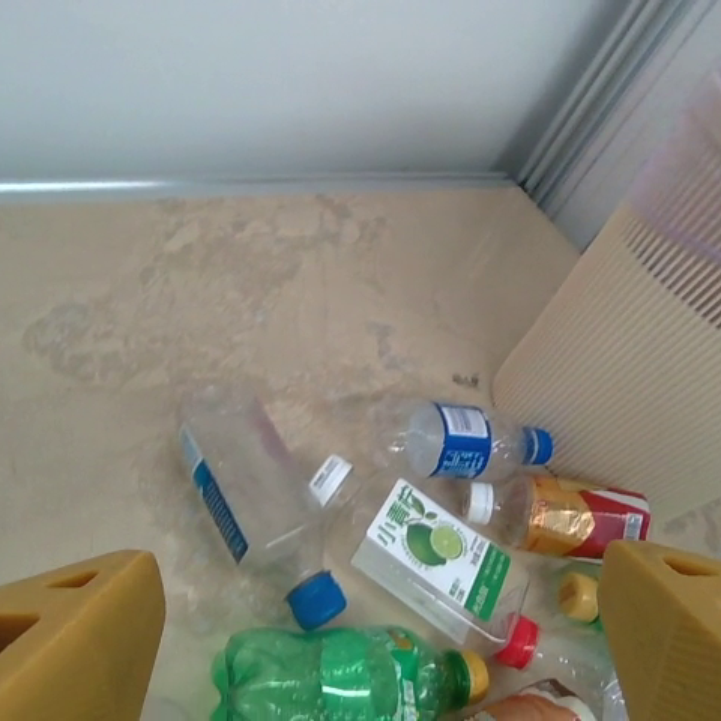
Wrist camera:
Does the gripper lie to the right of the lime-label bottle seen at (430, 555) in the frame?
No.
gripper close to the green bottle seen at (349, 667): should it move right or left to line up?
Left.
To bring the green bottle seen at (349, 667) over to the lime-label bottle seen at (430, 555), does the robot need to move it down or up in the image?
Up.
